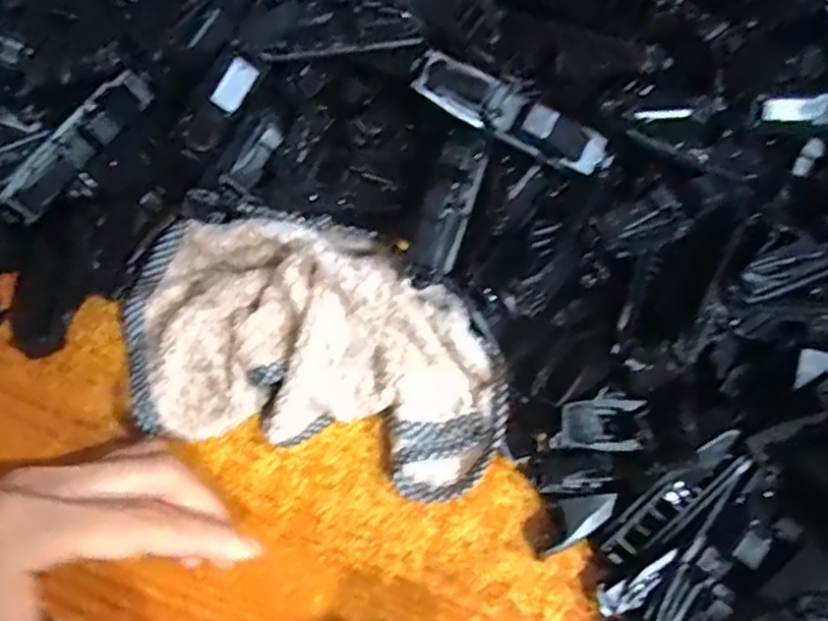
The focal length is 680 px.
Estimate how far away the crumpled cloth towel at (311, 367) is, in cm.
28.2
